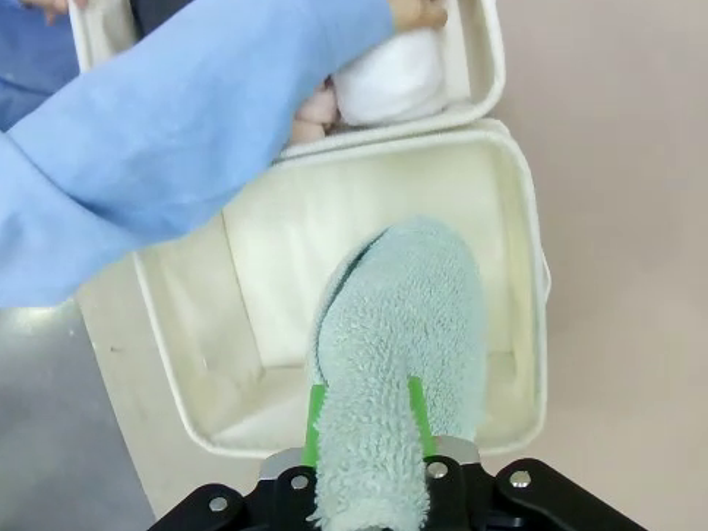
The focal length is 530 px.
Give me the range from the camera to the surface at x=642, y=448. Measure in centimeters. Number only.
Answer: 48.0
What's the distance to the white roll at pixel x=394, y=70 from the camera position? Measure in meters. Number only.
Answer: 0.342
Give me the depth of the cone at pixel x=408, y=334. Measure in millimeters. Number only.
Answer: 165
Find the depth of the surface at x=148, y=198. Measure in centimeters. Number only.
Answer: 28.6
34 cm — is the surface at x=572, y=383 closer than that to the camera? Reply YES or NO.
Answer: NO
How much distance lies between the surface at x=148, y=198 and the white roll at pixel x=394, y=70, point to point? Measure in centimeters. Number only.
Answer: 18.2
